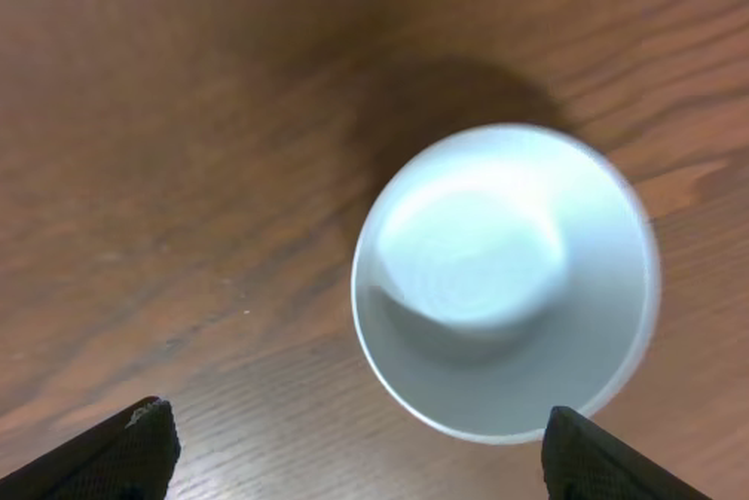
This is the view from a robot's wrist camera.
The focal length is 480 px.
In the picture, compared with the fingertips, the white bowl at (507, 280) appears higher.
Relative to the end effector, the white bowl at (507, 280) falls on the right.
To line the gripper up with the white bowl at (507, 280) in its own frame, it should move 73 mm to the right and 31 mm down.
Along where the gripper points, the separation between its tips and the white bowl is 136 mm.
